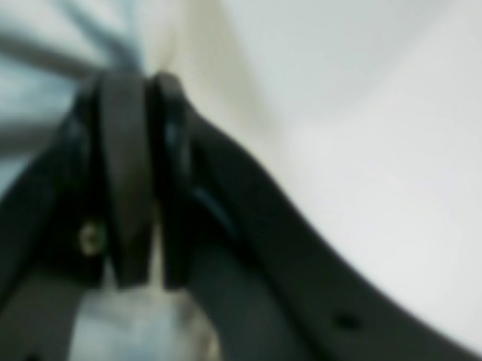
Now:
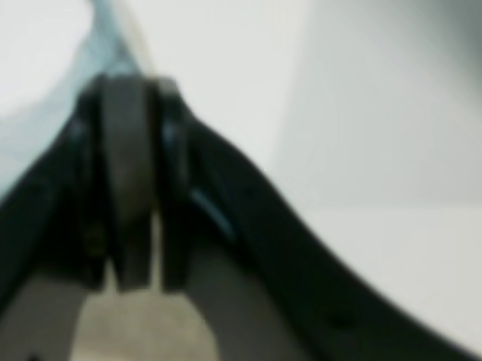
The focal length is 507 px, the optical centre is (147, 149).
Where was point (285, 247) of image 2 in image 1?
on the gripper
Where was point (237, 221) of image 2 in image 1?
on the gripper
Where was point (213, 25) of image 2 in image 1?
out of view
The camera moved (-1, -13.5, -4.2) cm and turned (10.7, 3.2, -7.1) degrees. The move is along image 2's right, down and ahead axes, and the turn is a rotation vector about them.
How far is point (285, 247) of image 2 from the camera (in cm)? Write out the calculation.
Match in image 1: it moves with the camera, so can't triangulate
Depth ≈ 7.1 cm
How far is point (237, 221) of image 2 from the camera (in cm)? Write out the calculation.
Match in image 1: it moves with the camera, so can't triangulate
Depth ≈ 7.6 cm
